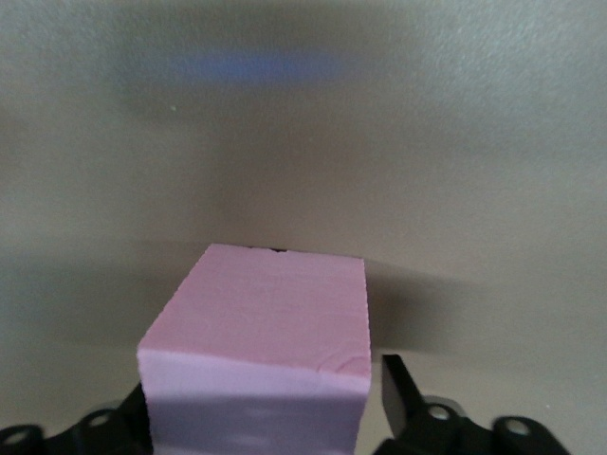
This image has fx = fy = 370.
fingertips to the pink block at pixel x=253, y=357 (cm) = 6.8
